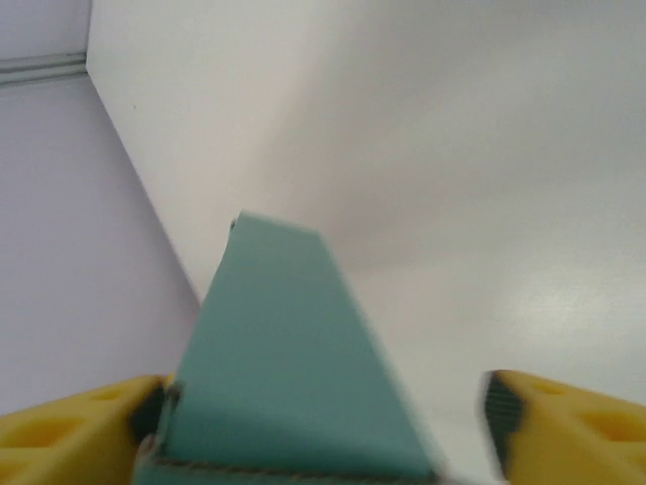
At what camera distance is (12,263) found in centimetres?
61.5

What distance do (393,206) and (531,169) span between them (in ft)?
0.353

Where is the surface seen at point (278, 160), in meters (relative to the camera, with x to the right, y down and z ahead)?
(-0.047, -0.081, 0.391)

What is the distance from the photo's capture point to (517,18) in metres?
0.191

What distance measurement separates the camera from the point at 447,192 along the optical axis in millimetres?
260

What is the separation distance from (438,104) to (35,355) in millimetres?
686

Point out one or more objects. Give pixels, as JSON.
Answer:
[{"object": "box", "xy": [283, 374]}]

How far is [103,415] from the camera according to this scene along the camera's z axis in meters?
0.070

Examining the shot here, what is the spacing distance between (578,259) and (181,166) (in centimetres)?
52.6

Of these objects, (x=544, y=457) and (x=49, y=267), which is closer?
(x=544, y=457)

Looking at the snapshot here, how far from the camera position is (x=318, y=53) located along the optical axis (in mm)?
295

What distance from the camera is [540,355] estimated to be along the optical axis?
25.6cm

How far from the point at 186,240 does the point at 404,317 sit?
0.480 metres

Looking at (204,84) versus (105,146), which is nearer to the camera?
(204,84)

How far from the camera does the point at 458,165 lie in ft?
0.808

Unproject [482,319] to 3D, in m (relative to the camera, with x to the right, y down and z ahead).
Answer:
(0.112, 0.056, 0.280)

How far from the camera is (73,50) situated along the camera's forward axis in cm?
69.1

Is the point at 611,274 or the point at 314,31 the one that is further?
the point at 314,31
